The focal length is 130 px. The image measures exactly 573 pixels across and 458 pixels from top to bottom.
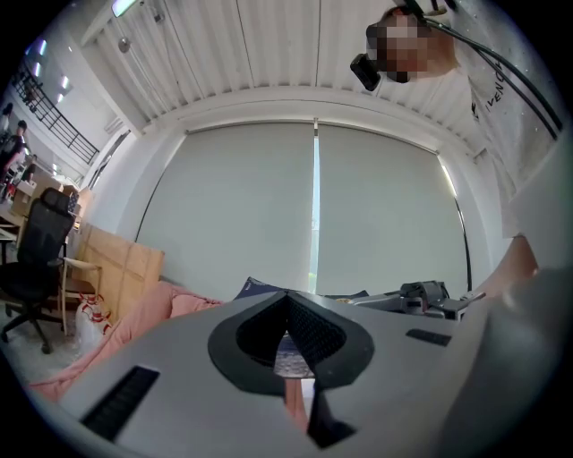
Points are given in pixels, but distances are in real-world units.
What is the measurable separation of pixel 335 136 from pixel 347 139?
127mm

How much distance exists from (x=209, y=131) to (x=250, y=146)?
2.469ft

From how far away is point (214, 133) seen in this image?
129.8cm

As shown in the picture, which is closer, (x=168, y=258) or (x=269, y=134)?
(x=168, y=258)

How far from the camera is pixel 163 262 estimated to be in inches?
24.33

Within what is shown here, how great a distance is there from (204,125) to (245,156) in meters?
0.941

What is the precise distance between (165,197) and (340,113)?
6.489 feet

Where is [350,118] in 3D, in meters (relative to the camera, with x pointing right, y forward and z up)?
(0.688, 1.114, 1.148)

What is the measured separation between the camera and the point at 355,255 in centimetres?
76.1

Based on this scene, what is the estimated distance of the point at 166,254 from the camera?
864 millimetres

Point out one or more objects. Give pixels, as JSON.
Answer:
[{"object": "black cable", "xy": [468, 41]}]

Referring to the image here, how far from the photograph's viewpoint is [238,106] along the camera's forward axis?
1151mm

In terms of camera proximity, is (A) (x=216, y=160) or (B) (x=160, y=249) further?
(A) (x=216, y=160)

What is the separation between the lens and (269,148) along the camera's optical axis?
1.116 m

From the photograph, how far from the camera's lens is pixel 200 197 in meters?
1.002

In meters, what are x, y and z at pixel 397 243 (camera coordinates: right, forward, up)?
(0.764, 0.764, -0.117)

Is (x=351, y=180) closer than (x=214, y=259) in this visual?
No

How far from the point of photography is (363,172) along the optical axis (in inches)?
38.01
